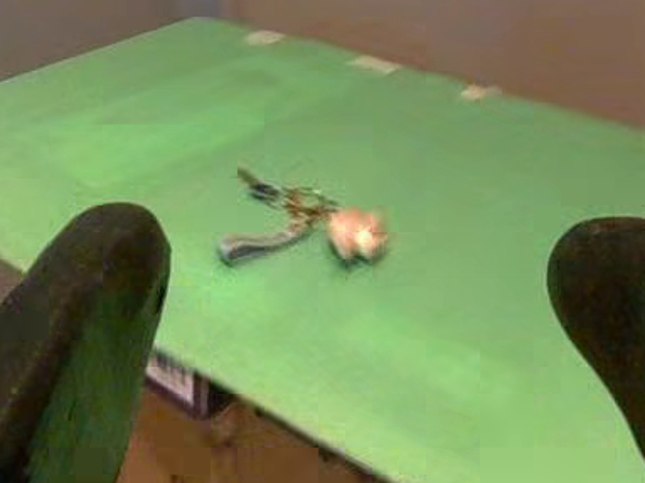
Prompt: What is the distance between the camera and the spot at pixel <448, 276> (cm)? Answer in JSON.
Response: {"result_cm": 44.5}

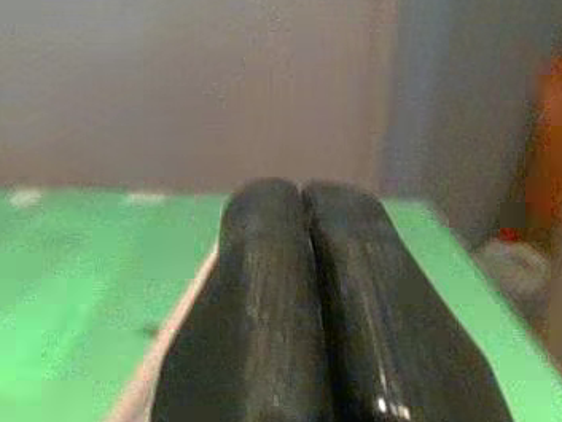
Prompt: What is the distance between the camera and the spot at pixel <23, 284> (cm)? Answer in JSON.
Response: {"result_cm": 60.2}

